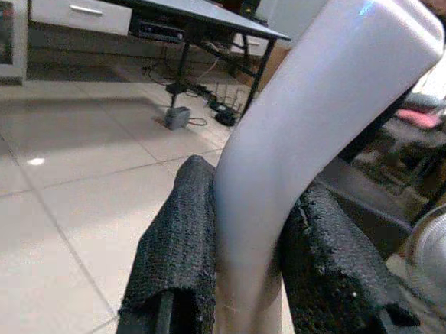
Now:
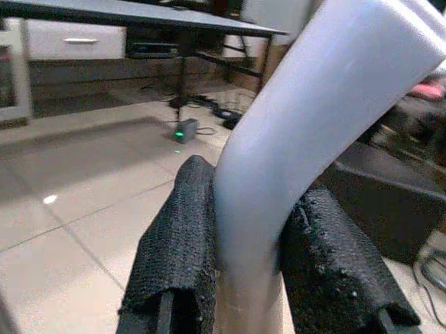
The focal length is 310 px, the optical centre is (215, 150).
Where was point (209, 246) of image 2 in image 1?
on the gripper
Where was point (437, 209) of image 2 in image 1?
[399, 236]
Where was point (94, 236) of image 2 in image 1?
[65, 205]
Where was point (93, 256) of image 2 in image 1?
[60, 224]
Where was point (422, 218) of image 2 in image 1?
[383, 240]
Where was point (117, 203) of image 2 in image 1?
[94, 177]
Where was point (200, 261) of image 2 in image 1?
on the gripper
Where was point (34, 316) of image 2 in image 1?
out of view
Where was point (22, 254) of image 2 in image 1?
out of view
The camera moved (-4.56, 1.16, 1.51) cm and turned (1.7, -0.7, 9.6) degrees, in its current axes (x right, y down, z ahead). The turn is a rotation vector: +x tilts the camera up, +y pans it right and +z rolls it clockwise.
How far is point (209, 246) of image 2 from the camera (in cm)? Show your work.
Same point in image 1: it moves with the camera, so can't triangulate
Depth ~ 6.0 cm
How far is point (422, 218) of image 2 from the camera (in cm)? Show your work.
Same point in image 1: (383, 240)
Lens distortion: small
Without the rotation = (383, 240) rotated by (-1.7, 0.7, -9.6) degrees = (403, 221)
Shift in x = 403 - 422 = -19 px
Pixels from centre = 403 - 215 = 188 px
Depth = (focal length * move right - pixels from centre * move ahead) / shift = (310 * (-4.56) - 188 * 1.51) / (-19) = (-1413.6 - 283.88) / (-19) = -1697.48 / (-19) = 89.3 cm
